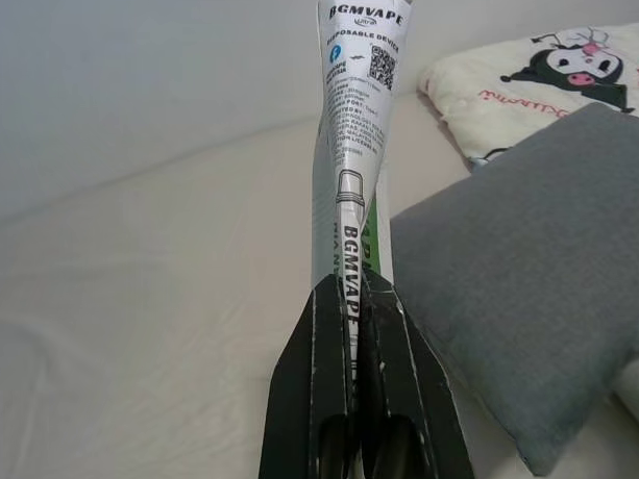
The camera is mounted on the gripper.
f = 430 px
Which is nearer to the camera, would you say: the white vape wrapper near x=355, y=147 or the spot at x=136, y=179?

Should be the white vape wrapper near x=355, y=147.

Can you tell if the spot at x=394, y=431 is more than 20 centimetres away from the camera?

No

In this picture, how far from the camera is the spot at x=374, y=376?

It's roughly 7.3 centimetres from the lens.

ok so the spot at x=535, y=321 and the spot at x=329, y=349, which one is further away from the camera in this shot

The spot at x=535, y=321.

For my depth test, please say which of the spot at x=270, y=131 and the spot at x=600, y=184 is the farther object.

The spot at x=270, y=131 lies farther out.

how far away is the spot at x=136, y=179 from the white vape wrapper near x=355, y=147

Roughly 82.8 centimetres in a straight line.

